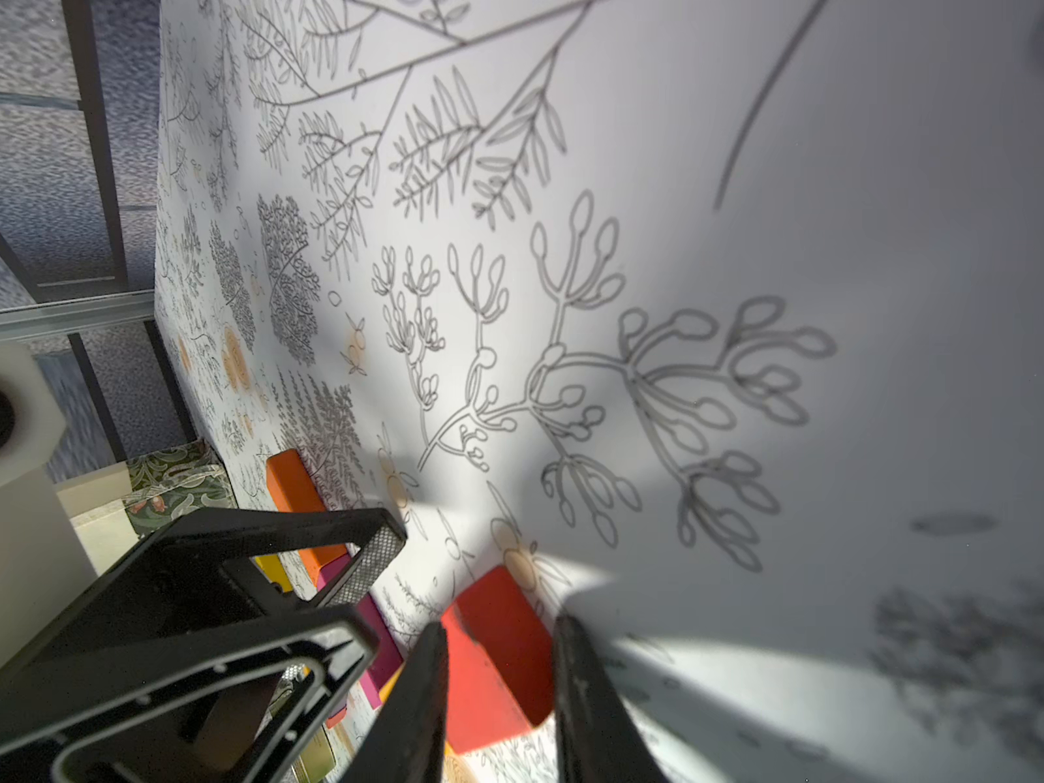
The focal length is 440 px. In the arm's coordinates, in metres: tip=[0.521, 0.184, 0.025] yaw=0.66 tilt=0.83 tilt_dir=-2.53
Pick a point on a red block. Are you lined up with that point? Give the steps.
Red block: at (498, 603)
Spot straight below the gripper: (502, 641)
Offset right in the picture ≈ -0.005 m
Offset up in the picture ≈ 0.004 m
Picture right, in the arm's axes = (cos(yaw), sin(yaw)) = (cos(0.66), sin(0.66)) = (0.790, 0.613)
Picture up, in the arm's axes = (-sin(yaw), cos(yaw)) = (-0.613, 0.790)
Move = offset right · picture right + offset up · picture up = -0.005 · (0.790, 0.613) + 0.004 · (-0.613, 0.790) = (-0.006, 0.000) m
Goal = tip + move = (0.521, 0.184) + (-0.006, 0.000) = (0.515, 0.184) m
Distance to move = √((-0.006)² + 0.000²) = 0.006 m
Lined up (within 0.02 m)? 0.006 < 0.02, so yes
